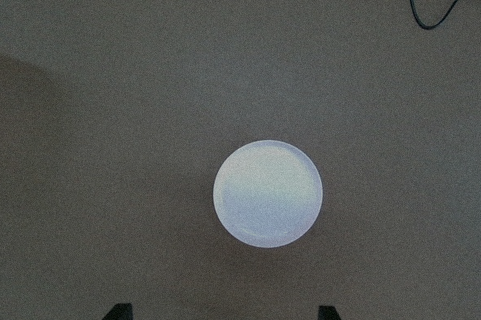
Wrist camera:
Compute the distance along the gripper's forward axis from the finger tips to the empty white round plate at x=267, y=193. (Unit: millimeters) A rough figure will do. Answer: Approx. 390 mm.
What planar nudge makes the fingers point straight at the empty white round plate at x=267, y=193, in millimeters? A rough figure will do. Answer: 46 mm right, then 22 mm up.
